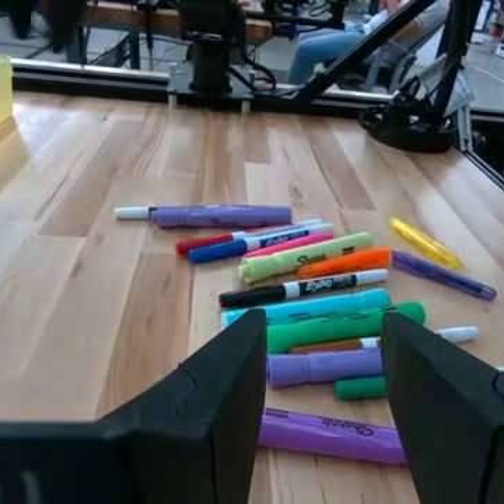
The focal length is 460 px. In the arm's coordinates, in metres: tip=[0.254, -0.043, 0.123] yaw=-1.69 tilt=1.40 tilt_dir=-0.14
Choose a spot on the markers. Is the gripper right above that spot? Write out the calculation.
Markers: at (317, 303)
Going straight down, the gripper lands: below the picture
Error right in the picture ≈ 0.021 m
Error up in the picture ≈ 0.170 m
Picture right, in the arm's axes = (cos(yaw), sin(yaw)) = (cos(-1.69), sin(-1.69)) = (-0.119, -0.993)
Picture up, in the arm's axes = (-sin(yaw), cos(yaw)) = (0.993, -0.119)
Move = error right × picture right + error up × picture up = 0.021 × (-0.119, -0.993) + 0.170 × (0.993, -0.119) = (0.166, -0.041) m
New position = tip + move = (0.254, -0.043) + (0.166, -0.041) = (0.420, -0.084) m
Distance to move = √(0.166² + (-0.041)²) = 0.171 m
Lined up (within 0.02 m)? 0.171 ≥ 0.02, so no
